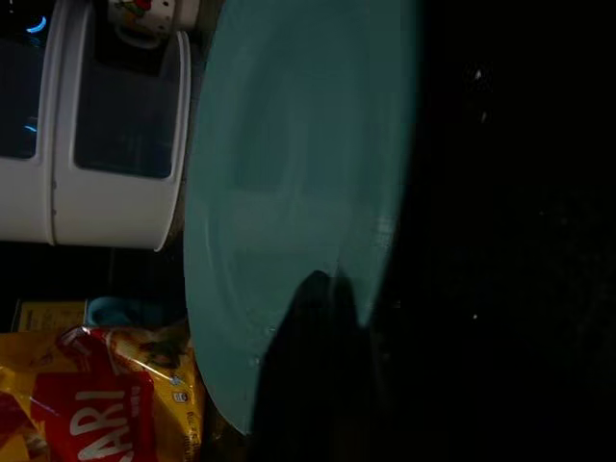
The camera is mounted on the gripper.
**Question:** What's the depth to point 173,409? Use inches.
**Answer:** Roughly 11.5 inches.

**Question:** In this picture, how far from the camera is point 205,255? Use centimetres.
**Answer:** Roughly 22.6 centimetres.

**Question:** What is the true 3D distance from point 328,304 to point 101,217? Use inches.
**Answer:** Roughly 13.4 inches.

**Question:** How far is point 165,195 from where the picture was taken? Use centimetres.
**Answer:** Roughly 36.8 centimetres.

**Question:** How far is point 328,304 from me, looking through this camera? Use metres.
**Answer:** Roughly 0.081 metres.

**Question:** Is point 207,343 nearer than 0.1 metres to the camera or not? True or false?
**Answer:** False.

